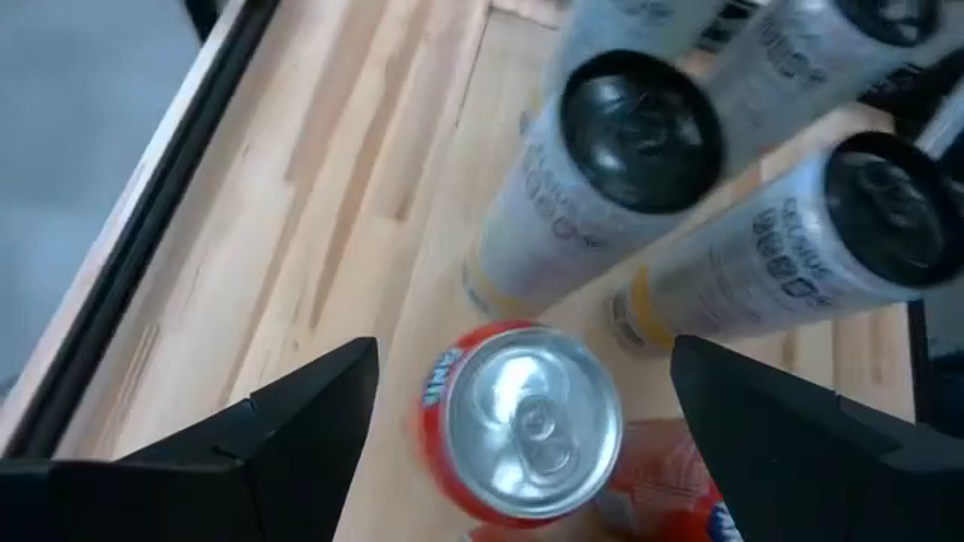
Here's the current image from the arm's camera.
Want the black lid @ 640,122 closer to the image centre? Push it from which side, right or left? Right.
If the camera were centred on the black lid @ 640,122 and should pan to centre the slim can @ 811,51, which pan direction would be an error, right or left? Left.
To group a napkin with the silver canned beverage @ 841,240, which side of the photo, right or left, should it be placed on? Right.
